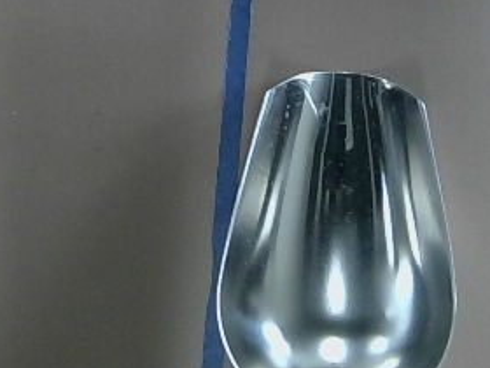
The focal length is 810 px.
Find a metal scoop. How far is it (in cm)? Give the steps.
Position in the image: (335, 247)
Edges: (217, 294), (454, 294)
Apparent size = 454 - 217 = 237 px
Physical size ≈ 10.2 cm
Distance from the camera = focal length · physical size / apparent size = 810 · 10.2 / 237 = 34.9 cm
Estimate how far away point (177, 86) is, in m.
0.380
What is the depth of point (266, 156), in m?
0.362
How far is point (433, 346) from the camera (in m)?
0.339
